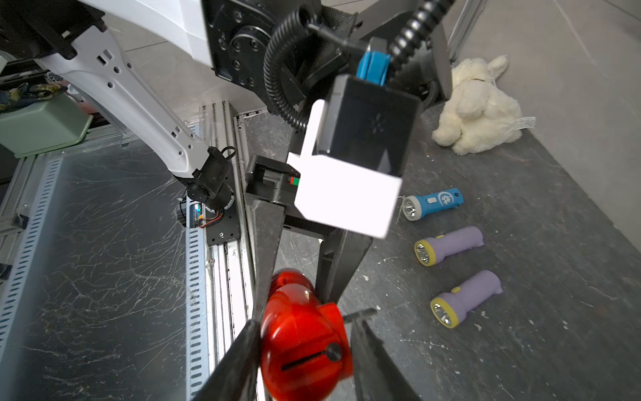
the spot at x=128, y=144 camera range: 62.5 cm
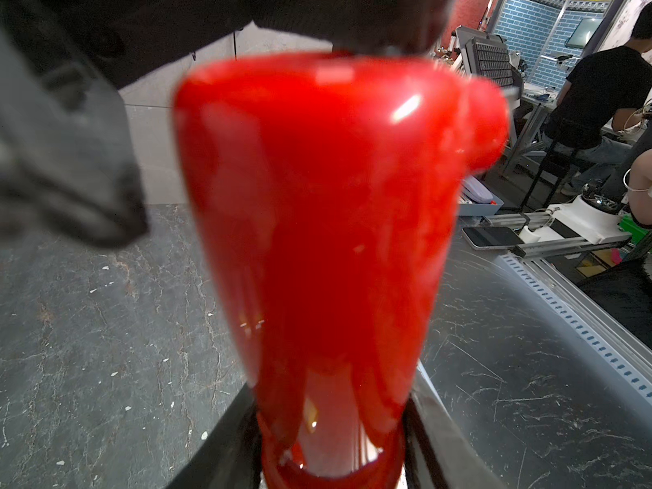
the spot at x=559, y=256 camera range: 67.9 cm
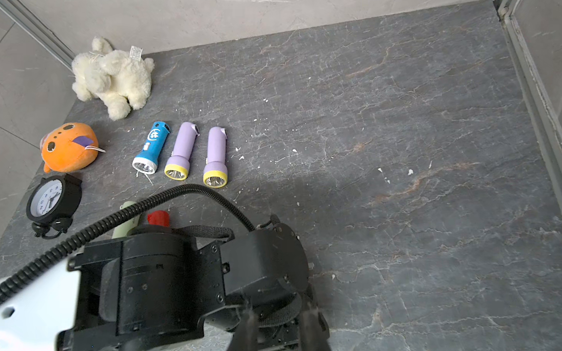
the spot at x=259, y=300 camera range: 18.4 cm
